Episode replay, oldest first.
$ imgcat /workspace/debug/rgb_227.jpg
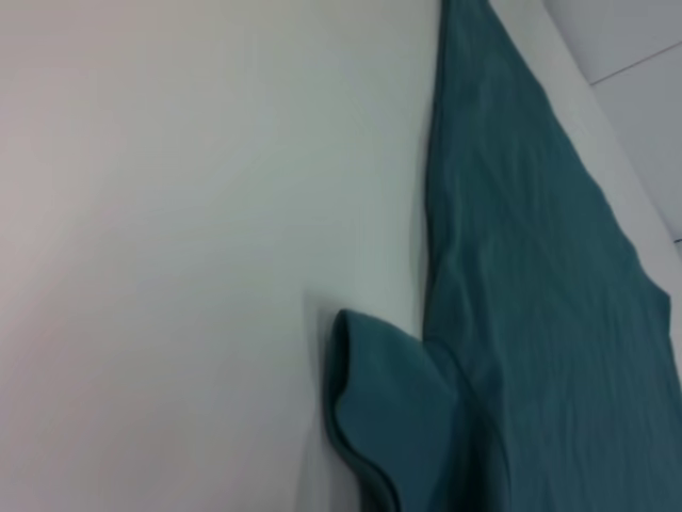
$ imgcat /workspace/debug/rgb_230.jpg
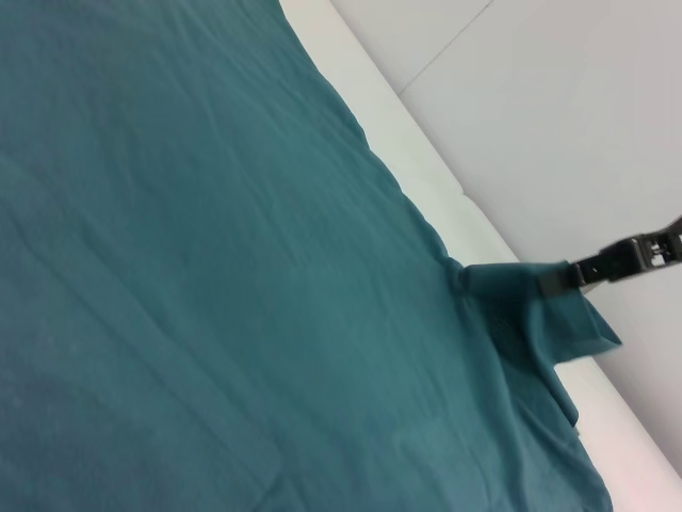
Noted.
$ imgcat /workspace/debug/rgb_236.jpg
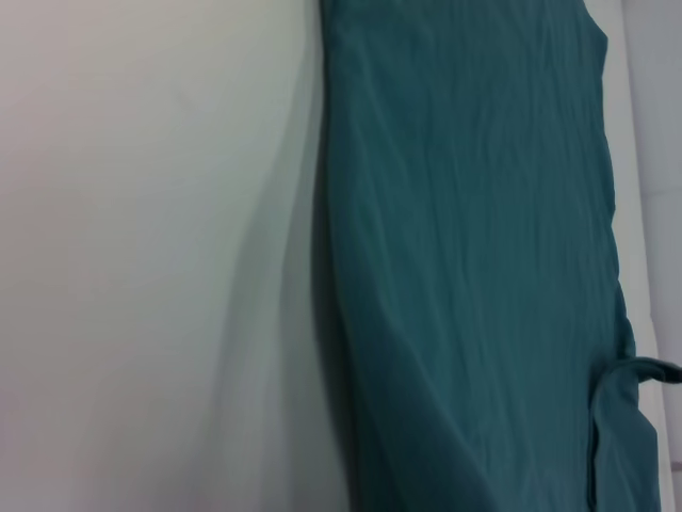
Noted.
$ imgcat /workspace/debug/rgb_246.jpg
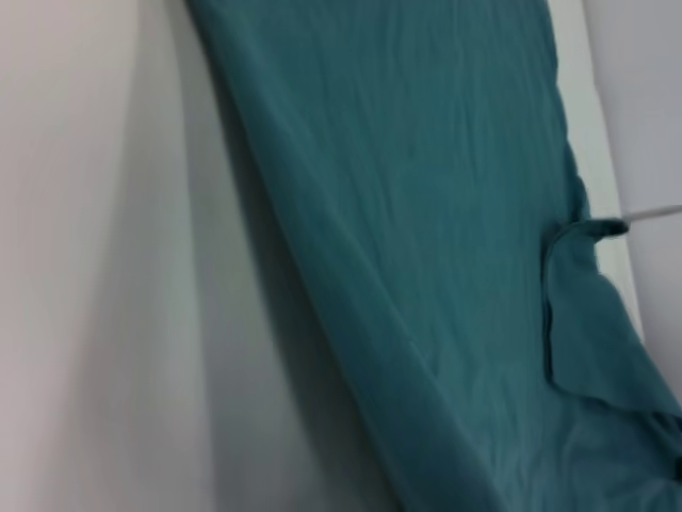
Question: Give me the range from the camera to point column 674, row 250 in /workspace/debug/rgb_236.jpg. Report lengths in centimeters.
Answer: 89.3

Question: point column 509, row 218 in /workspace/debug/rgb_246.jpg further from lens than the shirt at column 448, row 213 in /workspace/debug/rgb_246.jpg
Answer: yes

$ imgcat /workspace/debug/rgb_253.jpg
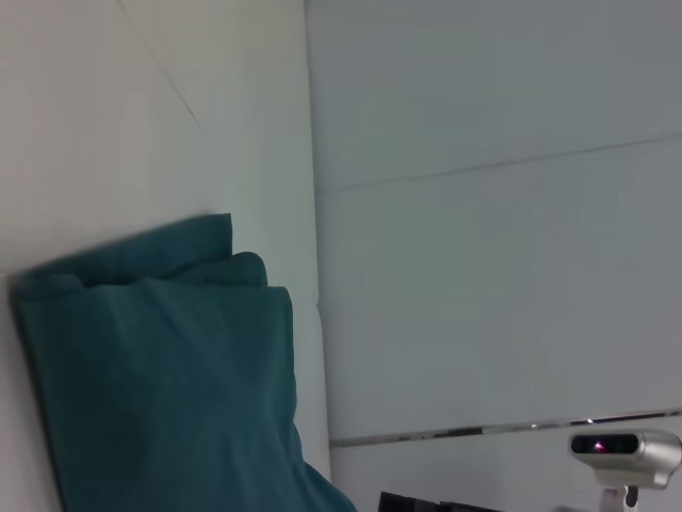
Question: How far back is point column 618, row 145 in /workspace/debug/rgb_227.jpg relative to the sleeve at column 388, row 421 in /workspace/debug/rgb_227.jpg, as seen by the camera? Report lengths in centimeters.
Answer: 74.3

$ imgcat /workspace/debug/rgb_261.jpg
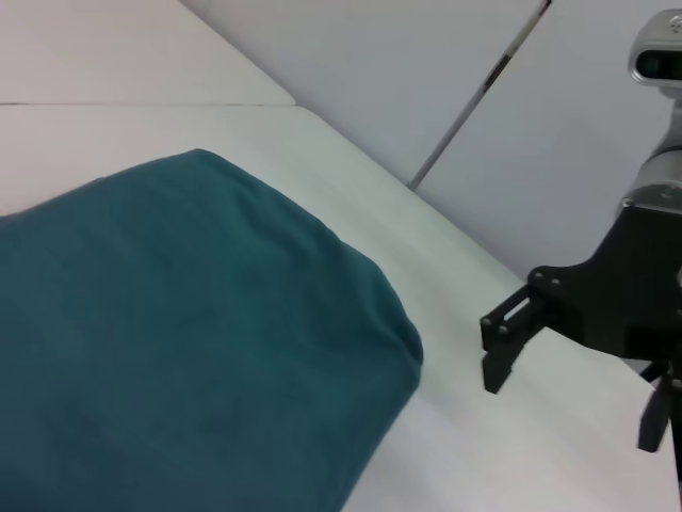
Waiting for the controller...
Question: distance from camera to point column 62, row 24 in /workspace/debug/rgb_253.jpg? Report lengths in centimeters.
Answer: 32.9

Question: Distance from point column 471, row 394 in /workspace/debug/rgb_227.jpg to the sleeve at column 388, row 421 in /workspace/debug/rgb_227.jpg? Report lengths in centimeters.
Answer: 7.3

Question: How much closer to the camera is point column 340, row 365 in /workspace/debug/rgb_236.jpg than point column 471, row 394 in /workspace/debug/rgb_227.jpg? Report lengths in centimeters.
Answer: 7.8

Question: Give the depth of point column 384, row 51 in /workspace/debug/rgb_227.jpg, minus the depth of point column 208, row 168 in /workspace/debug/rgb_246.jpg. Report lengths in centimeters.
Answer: 14.8

